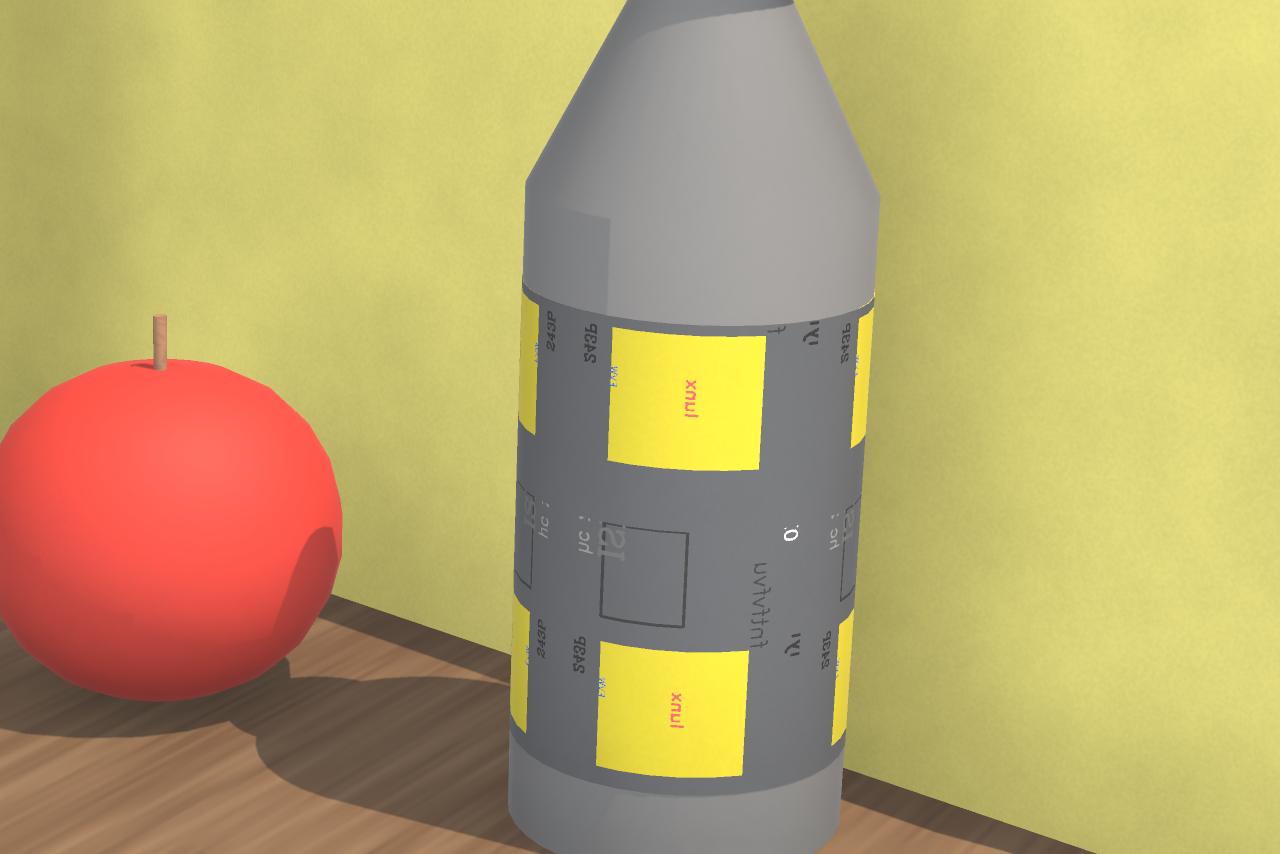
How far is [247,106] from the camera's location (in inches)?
22.04

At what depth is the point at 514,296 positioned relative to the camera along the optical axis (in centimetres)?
52.4

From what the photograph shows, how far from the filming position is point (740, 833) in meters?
0.449

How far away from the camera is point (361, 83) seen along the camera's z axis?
538mm

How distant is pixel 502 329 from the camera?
527 mm

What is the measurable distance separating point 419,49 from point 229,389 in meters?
0.078

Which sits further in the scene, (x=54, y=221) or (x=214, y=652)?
(x=54, y=221)

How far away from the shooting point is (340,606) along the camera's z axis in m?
0.566

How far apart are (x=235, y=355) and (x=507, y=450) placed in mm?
77

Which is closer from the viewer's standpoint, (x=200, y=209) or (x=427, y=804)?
(x=427, y=804)

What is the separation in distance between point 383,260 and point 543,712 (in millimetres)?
127

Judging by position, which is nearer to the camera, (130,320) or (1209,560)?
(1209,560)

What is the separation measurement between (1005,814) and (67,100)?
26.3 cm

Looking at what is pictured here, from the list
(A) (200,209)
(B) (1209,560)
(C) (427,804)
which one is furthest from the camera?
(A) (200,209)

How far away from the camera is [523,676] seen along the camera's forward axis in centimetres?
45.7

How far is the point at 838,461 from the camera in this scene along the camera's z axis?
0.441 meters

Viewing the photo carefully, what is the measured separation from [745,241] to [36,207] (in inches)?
9.58

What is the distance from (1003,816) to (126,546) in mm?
161

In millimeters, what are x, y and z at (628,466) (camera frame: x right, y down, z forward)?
(-2, 6, 431)

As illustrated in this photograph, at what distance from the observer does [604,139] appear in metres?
0.426

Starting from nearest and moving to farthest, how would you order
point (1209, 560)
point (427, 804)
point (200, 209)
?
point (1209, 560)
point (427, 804)
point (200, 209)

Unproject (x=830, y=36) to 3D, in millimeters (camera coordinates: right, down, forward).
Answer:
(33, -67, 466)

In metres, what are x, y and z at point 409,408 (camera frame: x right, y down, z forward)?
(-0.046, -0.004, 0.548)
